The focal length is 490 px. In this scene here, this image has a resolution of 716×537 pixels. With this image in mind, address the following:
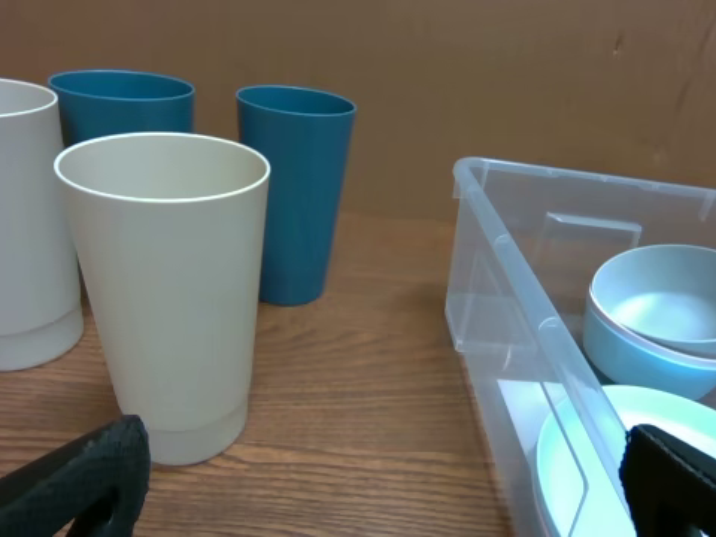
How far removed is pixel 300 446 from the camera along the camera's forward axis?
296 millimetres

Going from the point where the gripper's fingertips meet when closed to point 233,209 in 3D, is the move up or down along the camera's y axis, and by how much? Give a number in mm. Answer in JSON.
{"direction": "up", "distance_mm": 59}

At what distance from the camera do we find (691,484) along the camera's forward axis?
71 mm

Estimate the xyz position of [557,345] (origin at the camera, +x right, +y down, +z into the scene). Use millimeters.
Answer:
(81, 31, 191)

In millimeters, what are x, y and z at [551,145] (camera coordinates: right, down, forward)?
(234, -149, 572)

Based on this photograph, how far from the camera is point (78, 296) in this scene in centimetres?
35.0

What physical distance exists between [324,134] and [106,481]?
291 mm

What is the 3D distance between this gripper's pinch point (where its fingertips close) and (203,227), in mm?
139

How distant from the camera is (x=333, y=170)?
1.206 ft

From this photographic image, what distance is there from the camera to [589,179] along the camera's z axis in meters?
0.400

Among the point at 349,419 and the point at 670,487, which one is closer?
the point at 670,487

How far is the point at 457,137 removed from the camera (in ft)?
1.867

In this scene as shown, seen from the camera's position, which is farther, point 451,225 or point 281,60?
point 451,225

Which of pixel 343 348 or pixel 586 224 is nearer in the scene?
pixel 343 348

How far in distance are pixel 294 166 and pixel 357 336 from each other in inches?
5.64

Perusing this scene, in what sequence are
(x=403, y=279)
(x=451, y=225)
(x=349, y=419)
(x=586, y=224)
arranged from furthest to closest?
(x=451, y=225)
(x=403, y=279)
(x=586, y=224)
(x=349, y=419)

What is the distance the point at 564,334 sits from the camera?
0.195m

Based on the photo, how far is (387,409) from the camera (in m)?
0.330

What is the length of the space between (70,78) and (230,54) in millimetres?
215

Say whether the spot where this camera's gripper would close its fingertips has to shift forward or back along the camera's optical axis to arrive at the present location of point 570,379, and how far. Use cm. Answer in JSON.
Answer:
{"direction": "forward", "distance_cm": 7.9}

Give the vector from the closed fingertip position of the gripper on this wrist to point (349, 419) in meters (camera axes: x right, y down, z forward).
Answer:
(-0.010, 0.065, 0.224)

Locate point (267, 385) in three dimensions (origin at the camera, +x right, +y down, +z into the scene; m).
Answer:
(-0.062, 0.081, 0.339)

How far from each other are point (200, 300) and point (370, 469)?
14.6 centimetres

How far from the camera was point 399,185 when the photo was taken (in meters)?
0.602

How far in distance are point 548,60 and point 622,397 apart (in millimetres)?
385

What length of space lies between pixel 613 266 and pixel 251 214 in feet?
1.072

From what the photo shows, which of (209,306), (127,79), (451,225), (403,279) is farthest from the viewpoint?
(451,225)
